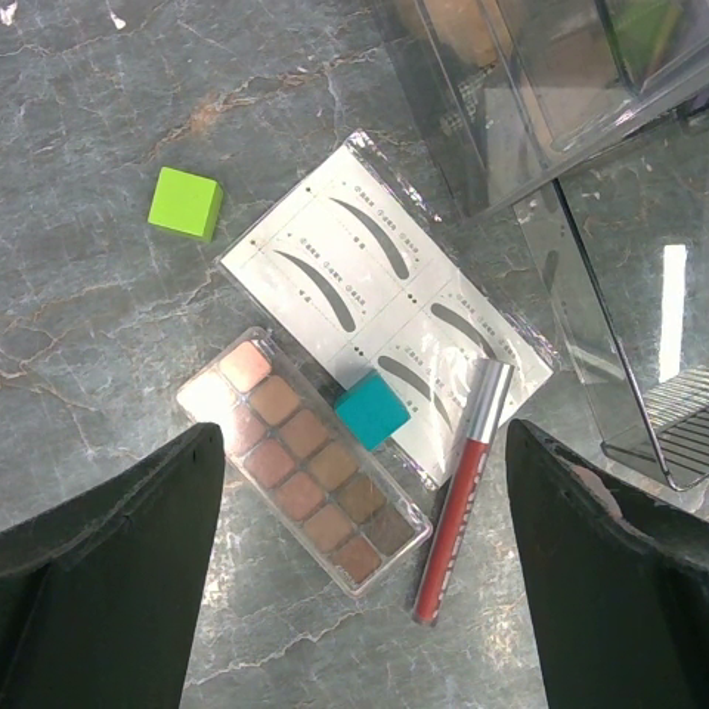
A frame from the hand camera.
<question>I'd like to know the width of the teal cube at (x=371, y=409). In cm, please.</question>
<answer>2.5 cm.</answer>
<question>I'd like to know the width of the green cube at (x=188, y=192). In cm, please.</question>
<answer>2.7 cm.</answer>
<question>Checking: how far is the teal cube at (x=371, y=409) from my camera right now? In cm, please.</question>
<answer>28.3 cm.</answer>
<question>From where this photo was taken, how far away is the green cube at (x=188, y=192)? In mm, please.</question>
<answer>272 mm.</answer>
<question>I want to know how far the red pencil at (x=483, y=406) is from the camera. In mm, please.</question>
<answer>305 mm.</answer>
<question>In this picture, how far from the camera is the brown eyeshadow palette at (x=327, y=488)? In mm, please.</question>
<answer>304 mm.</answer>
